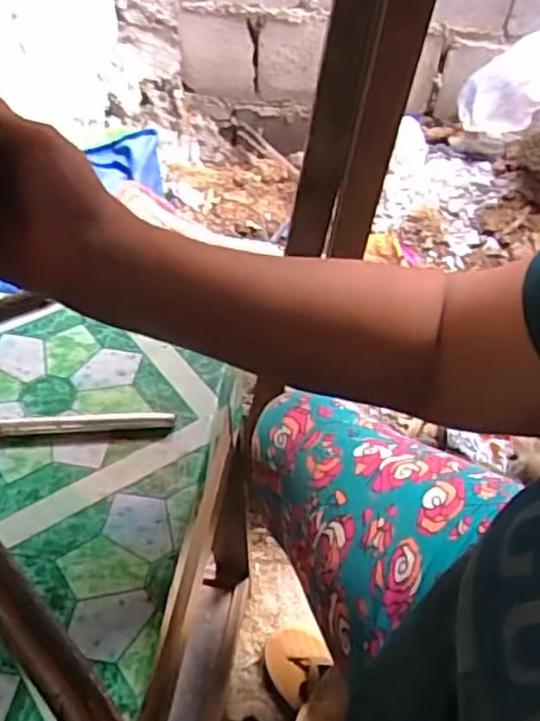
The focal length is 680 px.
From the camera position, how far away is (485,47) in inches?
55.41

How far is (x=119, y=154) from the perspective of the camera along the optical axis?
1019 millimetres

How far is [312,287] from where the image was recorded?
412 millimetres

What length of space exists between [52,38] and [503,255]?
3.008ft

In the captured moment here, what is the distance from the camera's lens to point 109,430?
1.656 feet

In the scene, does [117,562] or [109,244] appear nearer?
[109,244]

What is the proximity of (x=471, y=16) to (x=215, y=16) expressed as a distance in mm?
522

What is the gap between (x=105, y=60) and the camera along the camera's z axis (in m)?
1.350

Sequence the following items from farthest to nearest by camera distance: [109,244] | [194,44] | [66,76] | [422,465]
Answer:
1. [194,44]
2. [66,76]
3. [422,465]
4. [109,244]

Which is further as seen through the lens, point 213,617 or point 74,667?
point 213,617

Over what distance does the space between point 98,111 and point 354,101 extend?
0.840 meters

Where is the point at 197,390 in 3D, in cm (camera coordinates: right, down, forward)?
(-5.5, 2.3, 52.8)

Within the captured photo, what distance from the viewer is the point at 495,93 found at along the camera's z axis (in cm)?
134.2

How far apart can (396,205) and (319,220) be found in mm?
692

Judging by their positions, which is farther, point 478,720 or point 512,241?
point 512,241

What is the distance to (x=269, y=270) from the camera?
40.6 centimetres

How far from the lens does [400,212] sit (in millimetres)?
1371

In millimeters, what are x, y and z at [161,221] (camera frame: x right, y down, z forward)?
(-165, -212, 1042)

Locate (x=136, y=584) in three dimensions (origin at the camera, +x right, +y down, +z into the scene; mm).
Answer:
(-85, 143, 441)

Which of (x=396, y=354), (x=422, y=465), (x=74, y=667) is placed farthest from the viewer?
(x=422, y=465)

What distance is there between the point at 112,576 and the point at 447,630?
0.211m

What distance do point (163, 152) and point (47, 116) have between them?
0.304 m

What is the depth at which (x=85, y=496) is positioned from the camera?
1.574 ft
